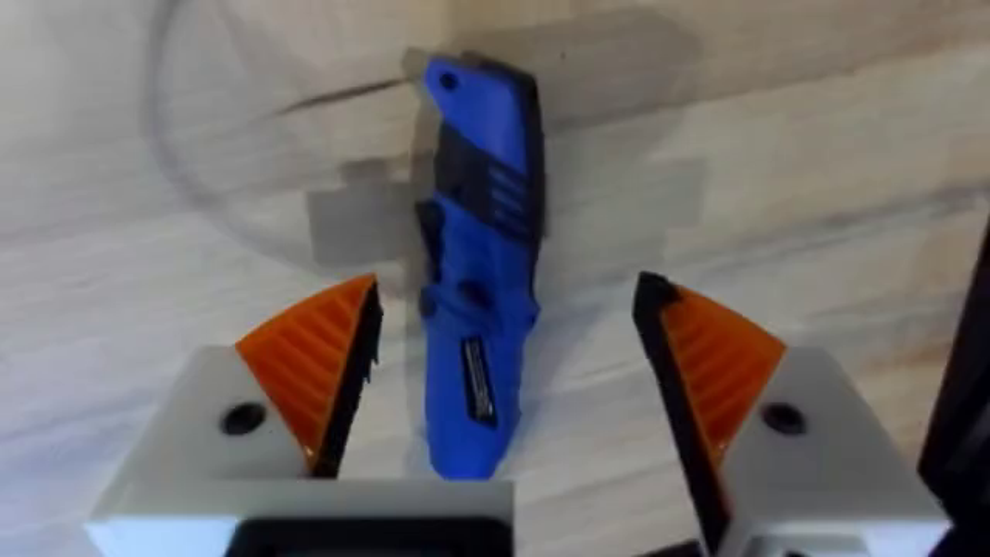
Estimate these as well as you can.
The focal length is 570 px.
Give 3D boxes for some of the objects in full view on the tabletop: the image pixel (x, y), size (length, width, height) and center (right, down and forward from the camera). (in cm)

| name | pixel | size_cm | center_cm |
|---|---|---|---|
| blue utility knife | [481, 225] | [19.1, 4.9, 4.4] | [-1.0, 0.3, 25.5] |

